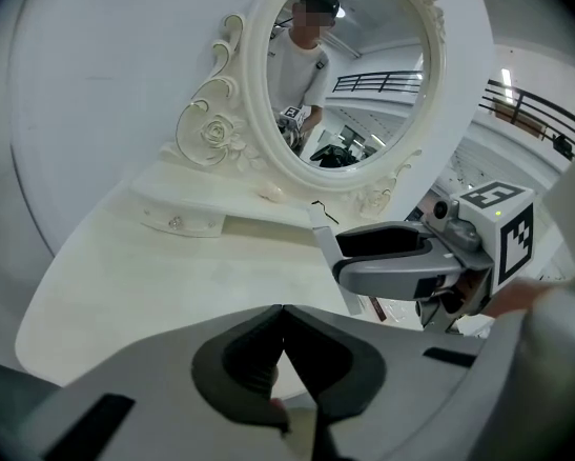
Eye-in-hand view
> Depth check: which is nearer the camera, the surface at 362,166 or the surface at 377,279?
surface at 377,279
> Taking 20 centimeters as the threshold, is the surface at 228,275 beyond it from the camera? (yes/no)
yes
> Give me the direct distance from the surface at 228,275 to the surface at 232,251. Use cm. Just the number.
6.1
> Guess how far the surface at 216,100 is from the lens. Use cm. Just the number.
23.8
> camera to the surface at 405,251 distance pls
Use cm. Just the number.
15.5
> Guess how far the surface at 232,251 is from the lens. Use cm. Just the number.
32.1
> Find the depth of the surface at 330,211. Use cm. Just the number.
49.0
